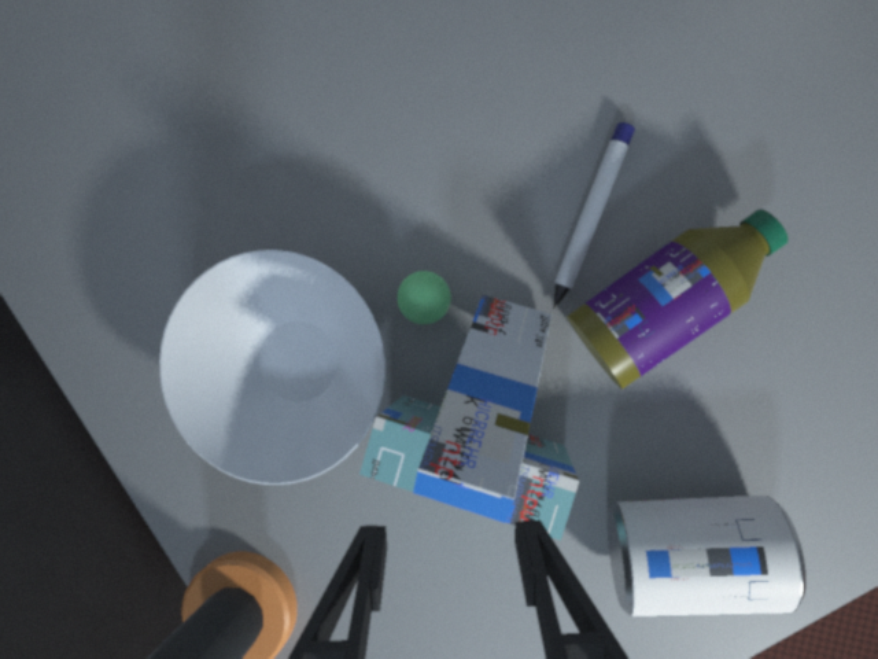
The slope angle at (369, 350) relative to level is 50°.
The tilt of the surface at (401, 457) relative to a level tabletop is 0°.
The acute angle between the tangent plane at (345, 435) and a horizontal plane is 52°.
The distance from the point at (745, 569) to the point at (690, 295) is 6.8 inches.
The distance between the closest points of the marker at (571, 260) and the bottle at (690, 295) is 0.6 inches.
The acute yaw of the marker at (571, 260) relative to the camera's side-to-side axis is 69°.
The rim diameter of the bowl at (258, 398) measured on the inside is 6.4 inches.
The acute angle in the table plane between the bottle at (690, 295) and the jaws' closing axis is 34°.
